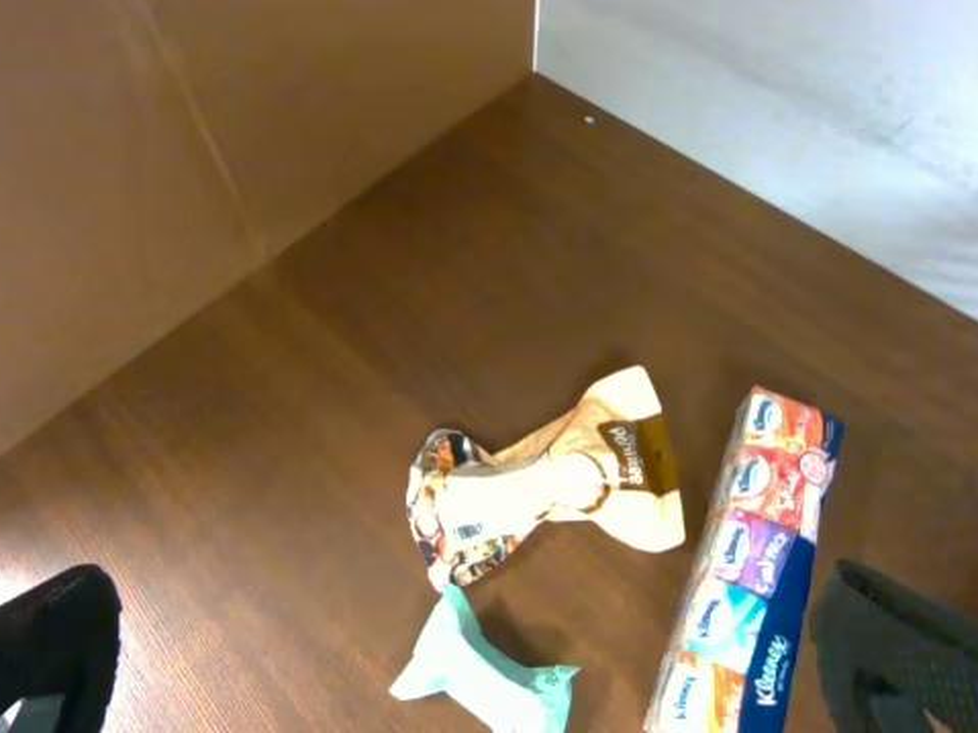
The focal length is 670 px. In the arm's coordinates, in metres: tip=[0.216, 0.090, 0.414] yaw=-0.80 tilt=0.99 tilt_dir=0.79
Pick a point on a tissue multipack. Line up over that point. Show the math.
Tissue multipack: at (752, 560)
Going straight down, the gripper lands at: (500, 727)
Offset right in the image ~ 0.176 m
Offset up in the image ~ 0.102 m
Image right, in the arm's axes = (cos(yaw), sin(yaw)) = (cos(-0.80), sin(-0.80)) = (0.697, -0.717)
Image up, in the arm's axes = (-sin(yaw), cos(yaw)) = (0.717, 0.697)
Move = offset right * image right + offset up * image up = 0.176 * (0.697, -0.717) + 0.102 * (0.717, 0.697) = (0.196, -0.055) m
Target = tip + move = (0.216, 0.090) + (0.196, -0.055) = (0.412, 0.035) m
Length of the move = sqrt(0.196**2 + (-0.055)**2) = 0.204 m
Already lined up (within 0.02 m)? 0.204 >= 0.02, so no
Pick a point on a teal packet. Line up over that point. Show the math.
Teal packet: at (484, 672)
Going straight down, the gripper lands at: (500, 727)
Offset right in the image ~ -0.010 m
Offset up in the image ~ 0.030 m
Image right, in the arm's axes = (cos(yaw), sin(yaw)) = (cos(-0.80), sin(-0.80)) = (0.697, -0.717)
Image up, in the arm's axes = (-sin(yaw), cos(yaw)) = (0.717, 0.697)
Move = offset right * image right + offset up * image up = -0.010 * (0.697, -0.717) + 0.030 * (0.717, 0.697) = (0.015, 0.028) m
Target = tip + move = (0.216, 0.090) + (0.015, 0.028) = (0.231, 0.118) m
Length of the move = sqrt(0.015**2 + 0.028**2) = 0.032 m
Already lined up (within 0.02 m)? 0.032 >= 0.02, so no
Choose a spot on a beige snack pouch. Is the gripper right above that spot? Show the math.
Beige snack pouch: at (554, 476)
Going straight down, the gripper lands at: (500, 727)
Offset right in the image ~ 0.041 m
Offset up in the image ~ 0.172 m
Image right, in the arm's axes = (cos(yaw), sin(yaw)) = (cos(-0.80), sin(-0.80)) = (0.697, -0.717)
Image up, in the arm's axes = (-sin(yaw), cos(yaw)) = (0.717, 0.697)
Move = offset right * image right + offset up * image up = 0.041 * (0.697, -0.717) + 0.172 * (0.717, 0.697) = (0.152, 0.090) m
Target = tip + move = (0.216, 0.090) + (0.152, 0.090) = (0.368, 0.180) m
Length of the move = sqrt(0.152**2 + 0.090**2) = 0.177 m
Lined up (within 0.02 m)? 0.177 >= 0.02, so no
